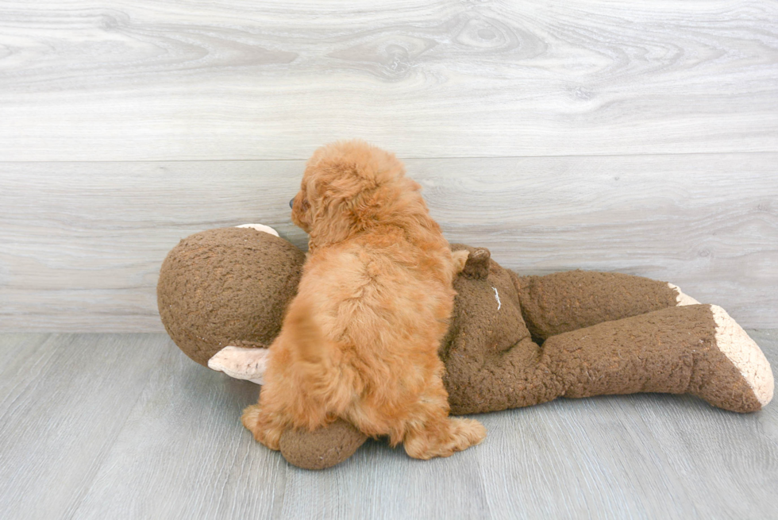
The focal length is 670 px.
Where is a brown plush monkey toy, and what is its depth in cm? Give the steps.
Position in the image: (481, 334)
Endpoints: (162, 306), (767, 363)
Apparent size = √((767 - 162)² + (363 - 306)²) = 608 px
Real size ≈ 60.0 cm
Depth = focal length × real size / apparent size = 670 × 60.0 / 608 = 66.1 cm
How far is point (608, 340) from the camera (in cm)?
67.2
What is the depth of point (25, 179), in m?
0.76
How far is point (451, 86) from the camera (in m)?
0.71
